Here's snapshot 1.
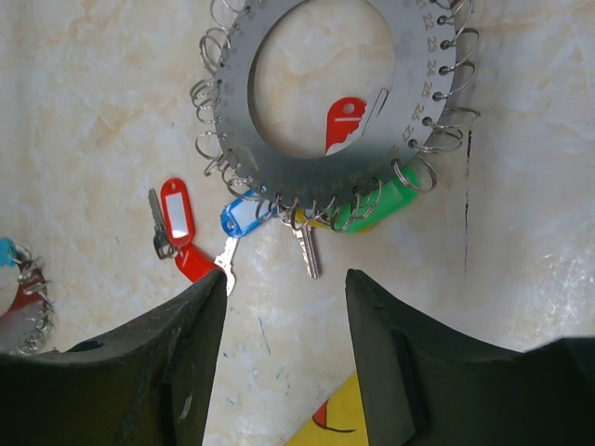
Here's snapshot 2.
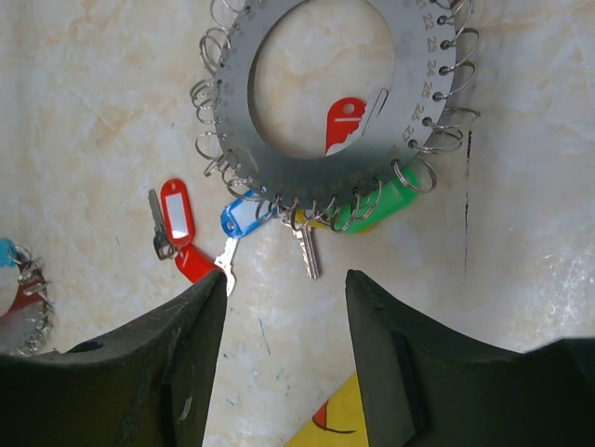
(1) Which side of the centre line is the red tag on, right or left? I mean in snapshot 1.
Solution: Left
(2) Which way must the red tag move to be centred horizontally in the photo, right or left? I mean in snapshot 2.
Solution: Right
